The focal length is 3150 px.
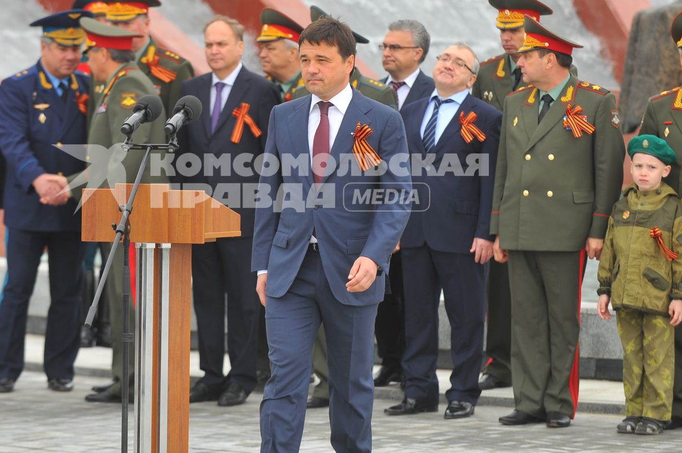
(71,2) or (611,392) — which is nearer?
(611,392)

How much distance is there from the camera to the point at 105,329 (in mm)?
24119

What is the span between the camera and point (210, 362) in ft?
63.7

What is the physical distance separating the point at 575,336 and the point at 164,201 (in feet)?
20.9

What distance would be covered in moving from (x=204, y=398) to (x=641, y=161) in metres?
3.85

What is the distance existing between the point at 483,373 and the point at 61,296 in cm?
273

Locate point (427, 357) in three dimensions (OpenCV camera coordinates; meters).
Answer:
(0.50, 0.76, 18.31)

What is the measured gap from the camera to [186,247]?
11727mm

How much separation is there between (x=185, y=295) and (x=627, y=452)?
441cm

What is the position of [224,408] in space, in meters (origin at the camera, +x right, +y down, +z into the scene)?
(-0.69, 1.09, 18.79)

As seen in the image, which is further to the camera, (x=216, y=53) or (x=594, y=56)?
(x=594, y=56)

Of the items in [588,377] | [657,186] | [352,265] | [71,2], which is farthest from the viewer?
[71,2]

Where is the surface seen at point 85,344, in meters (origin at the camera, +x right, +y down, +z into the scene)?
(-1.95, 0.90, 24.02)

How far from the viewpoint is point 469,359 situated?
1825 cm

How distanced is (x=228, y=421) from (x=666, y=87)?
868cm

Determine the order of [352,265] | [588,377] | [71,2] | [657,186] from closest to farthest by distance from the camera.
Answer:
[352,265] < [657,186] < [588,377] < [71,2]

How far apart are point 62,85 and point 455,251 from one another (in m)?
3.40

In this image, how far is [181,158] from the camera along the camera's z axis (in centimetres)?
1931

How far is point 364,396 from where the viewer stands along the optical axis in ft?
43.2

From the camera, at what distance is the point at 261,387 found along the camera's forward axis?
20.2m

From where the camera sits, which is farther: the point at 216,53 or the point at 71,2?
the point at 71,2

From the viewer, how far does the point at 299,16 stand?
38.7 m

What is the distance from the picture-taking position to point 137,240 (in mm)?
11418
